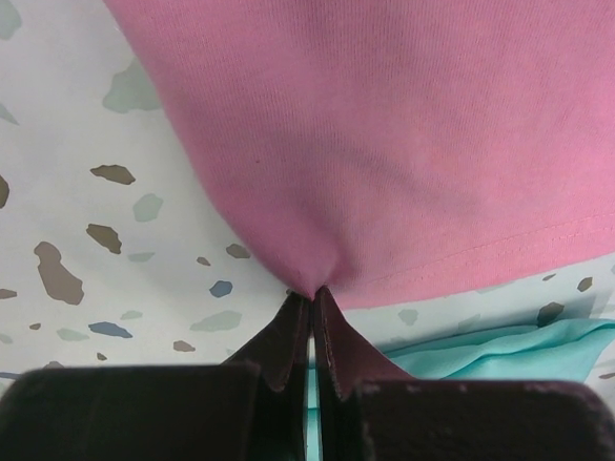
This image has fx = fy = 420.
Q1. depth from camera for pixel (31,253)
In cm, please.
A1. 12.5

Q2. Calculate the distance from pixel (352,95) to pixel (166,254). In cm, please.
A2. 7.5

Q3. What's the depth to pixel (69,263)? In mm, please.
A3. 130

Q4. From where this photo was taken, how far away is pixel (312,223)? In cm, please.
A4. 13.5

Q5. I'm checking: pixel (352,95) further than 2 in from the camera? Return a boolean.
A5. True

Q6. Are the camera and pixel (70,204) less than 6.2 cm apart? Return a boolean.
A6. False

